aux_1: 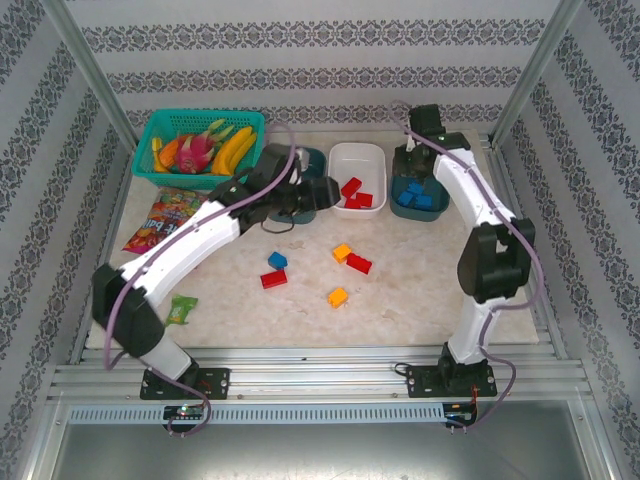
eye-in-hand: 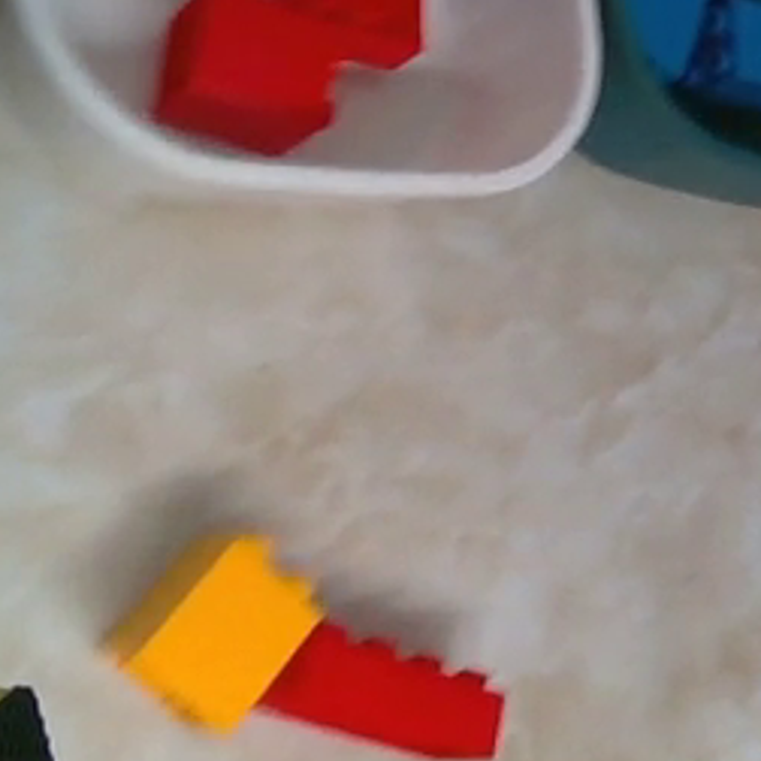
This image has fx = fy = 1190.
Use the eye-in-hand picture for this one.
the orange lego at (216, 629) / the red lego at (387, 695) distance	5 cm
